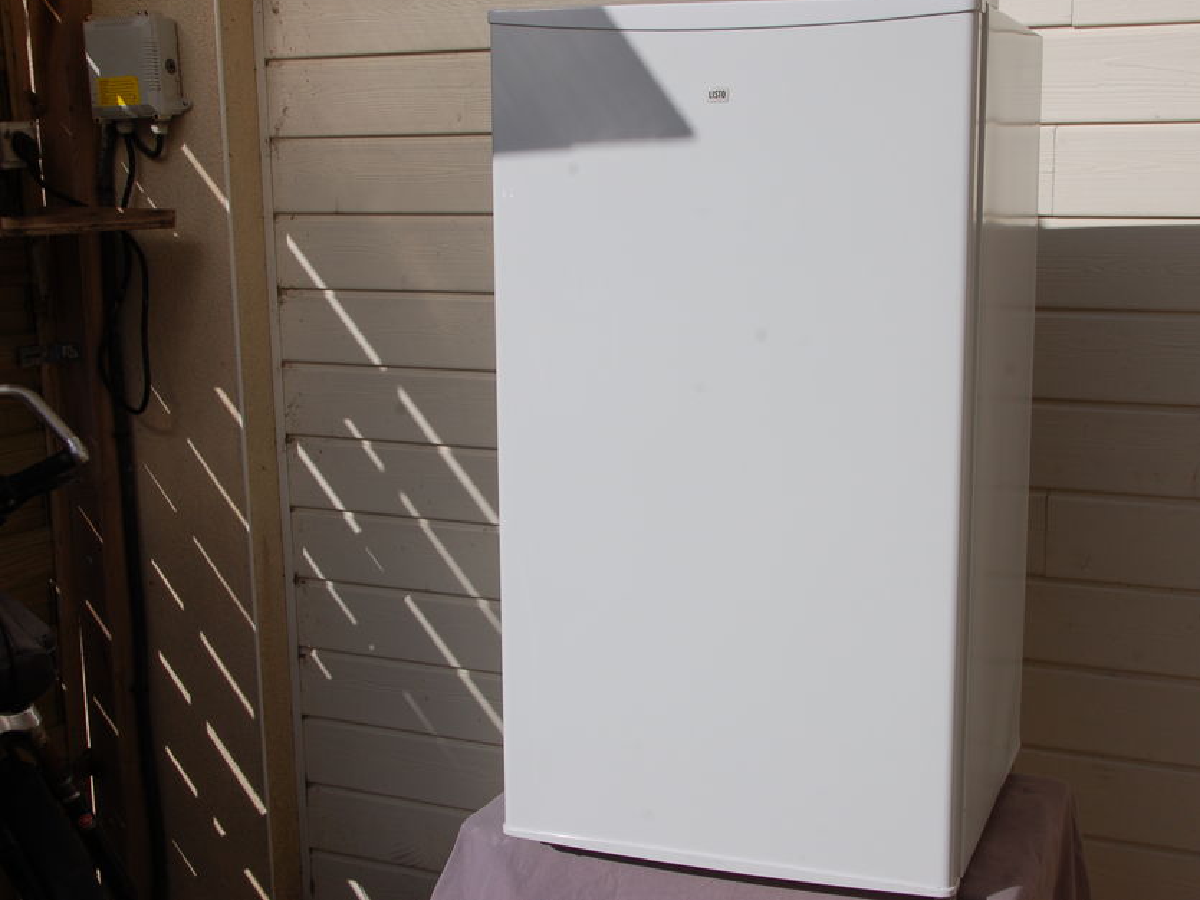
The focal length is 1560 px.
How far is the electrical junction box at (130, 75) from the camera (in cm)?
269.3
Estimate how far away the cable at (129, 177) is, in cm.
273.1
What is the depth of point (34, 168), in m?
2.672
